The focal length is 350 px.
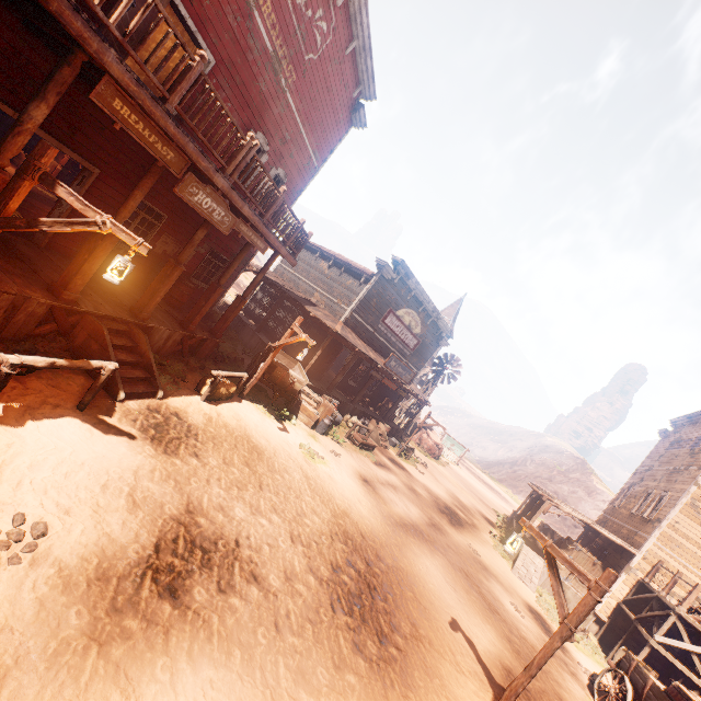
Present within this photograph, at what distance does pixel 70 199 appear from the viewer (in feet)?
14.9

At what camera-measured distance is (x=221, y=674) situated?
3838 mm

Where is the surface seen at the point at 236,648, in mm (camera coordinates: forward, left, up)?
(4188, 1367, -3566)

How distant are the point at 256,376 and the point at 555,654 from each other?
1277 centimetres

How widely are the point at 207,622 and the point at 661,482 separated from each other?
2402 centimetres

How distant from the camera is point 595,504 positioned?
2072 inches

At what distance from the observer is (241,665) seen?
160 inches

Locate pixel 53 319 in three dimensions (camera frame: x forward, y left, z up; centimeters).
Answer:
(697, 592, 62)

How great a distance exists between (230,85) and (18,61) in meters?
4.97

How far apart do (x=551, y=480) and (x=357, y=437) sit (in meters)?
55.8

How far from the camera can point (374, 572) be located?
25.7 feet

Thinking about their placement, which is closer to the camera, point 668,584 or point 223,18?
point 223,18

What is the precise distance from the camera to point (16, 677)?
2799 mm

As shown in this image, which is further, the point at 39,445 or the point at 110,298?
the point at 110,298

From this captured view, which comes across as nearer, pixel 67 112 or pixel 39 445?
pixel 39 445

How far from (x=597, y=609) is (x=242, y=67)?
24730mm

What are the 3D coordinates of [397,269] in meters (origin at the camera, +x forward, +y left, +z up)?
(19.27, -2.56, 4.43)

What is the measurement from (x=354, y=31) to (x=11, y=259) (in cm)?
1277

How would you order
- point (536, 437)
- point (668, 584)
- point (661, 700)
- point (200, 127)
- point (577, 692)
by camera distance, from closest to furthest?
1. point (200, 127)
2. point (661, 700)
3. point (577, 692)
4. point (668, 584)
5. point (536, 437)

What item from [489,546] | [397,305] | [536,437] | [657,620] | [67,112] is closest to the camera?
[67,112]

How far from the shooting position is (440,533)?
13.6 metres

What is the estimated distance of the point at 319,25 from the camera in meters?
11.0

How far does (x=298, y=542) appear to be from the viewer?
691 centimetres
